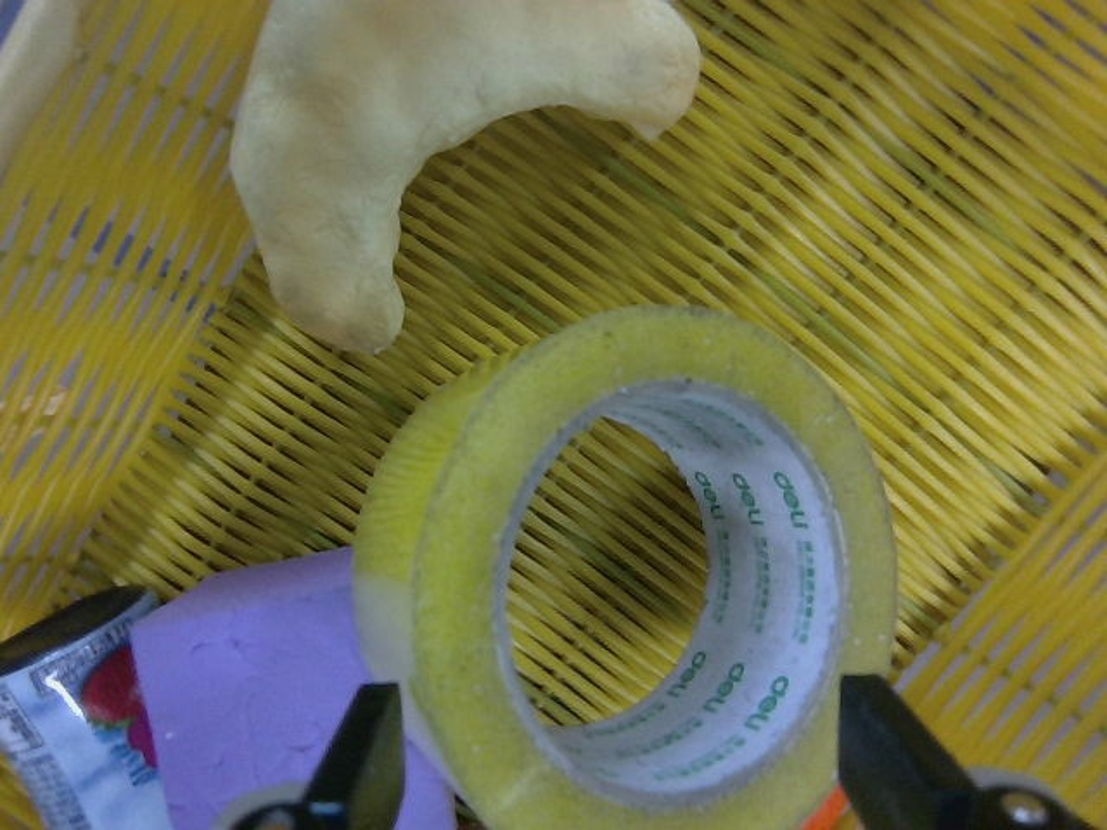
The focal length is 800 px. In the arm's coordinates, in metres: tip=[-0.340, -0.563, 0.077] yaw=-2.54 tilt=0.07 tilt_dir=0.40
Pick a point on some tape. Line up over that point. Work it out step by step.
Tape: at (729, 744)
Where the gripper would land: (615, 588)
Gap right in the image ≈ 0.024 m
Gap up in the image ≈ -0.015 m
Image right, in the arm's axes = (cos(yaw), sin(yaw)) = (cos(-2.54), sin(-2.54)) = (-0.824, -0.566)
Image up, in the arm's axes = (-sin(yaw), cos(yaw)) = (0.566, -0.824)
Move = gap right · image right + gap up · image up = 0.024 · (-0.824, -0.566) + (-0.015) · (0.566, -0.824) = (-0.028, -0.001) m
Goal = tip + move = (-0.340, -0.563) + (-0.028, -0.001) = (-0.368, -0.564) m
Length of the move = √((-0.028)² + (-0.001)²) = 0.028 m
Lined up before the move (within 0.02 m)? 0.028 ≥ 0.02, so no
